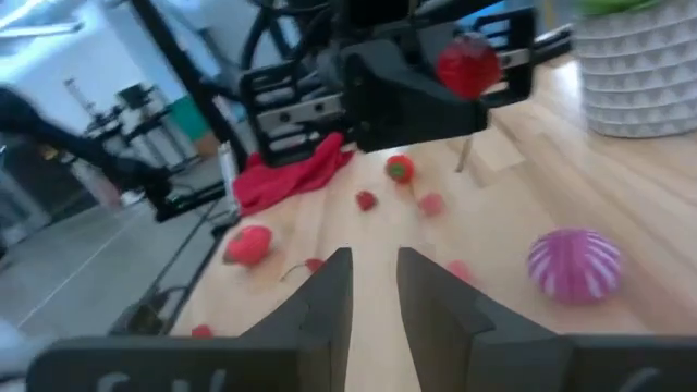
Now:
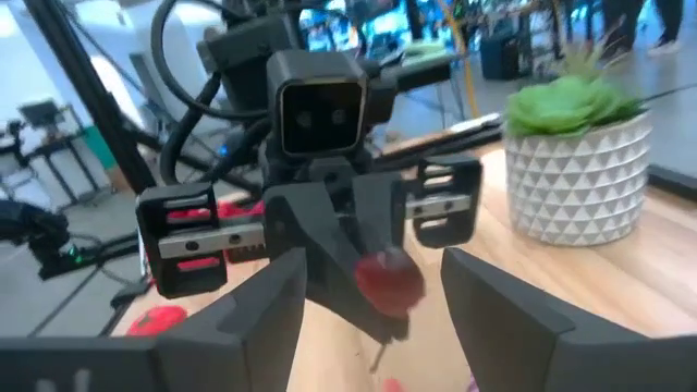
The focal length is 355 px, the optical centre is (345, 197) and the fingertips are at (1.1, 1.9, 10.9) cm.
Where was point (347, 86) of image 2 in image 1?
out of view
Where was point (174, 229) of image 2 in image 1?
[266, 108]
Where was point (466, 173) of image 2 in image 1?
[521, 28]
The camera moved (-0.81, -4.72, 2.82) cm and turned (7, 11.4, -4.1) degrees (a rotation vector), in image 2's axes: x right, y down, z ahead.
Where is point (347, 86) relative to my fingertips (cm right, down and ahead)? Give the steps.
Match in image 1: out of view, so can't triangulate
Depth ≈ 17.9 cm
Right of the camera = (x - centre x) · depth / focal length = (347 - 345) · 17.9 / 355 = 0.1 cm
Down from the camera = (y - centre y) · depth / focal length = (86 - 197) · 17.9 / 355 = -5.6 cm
From the fingertips = (right, down, depth) - fingertips = (0.1, -5.6, 17.9) - (1.1, 1.9, 10.9) = (-1.0, -7.5, 7.0) cm
Between the fingers? no
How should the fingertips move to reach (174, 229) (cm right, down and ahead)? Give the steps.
Match in image 1: (266, 108)
Lens distortion: small
Corrected for the turn = (266, 108) rotated by (-7, -11.4, 4.1) degrees = (196, 141)
Disparity in y = 141 - 229 = -88 px
Pixels from centre = 141 - 197 = -56 px
Depth = (focal length · move down - pixels from centre · move ahead) / disparity = (355 · (-4.72) - (-56) · 2.82) / (-88) = (-1675.6 - (-157.92)) / (-88) = -1517.68 / (-88) = 17.2 cm
Right of the camera = (x - centre x) · depth / focal length = (174 - 345) · 17.2 / 355 = -8.3 cm
Down from the camera = (y - centre y) · depth / focal length = (229 - 197) · 17.2 / 355 = 1.6 cm
From the fingertips = (right, down, depth) - fingertips = (-8.3, 1.6, 17.2) - (1.1, 1.9, 10.9) = (-9.4, -0.3, 6.3) cm
Between the fingers? no
